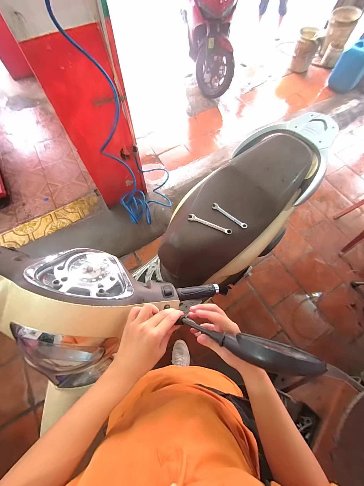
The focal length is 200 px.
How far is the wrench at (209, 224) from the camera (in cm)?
76.1
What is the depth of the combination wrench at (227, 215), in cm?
77.4
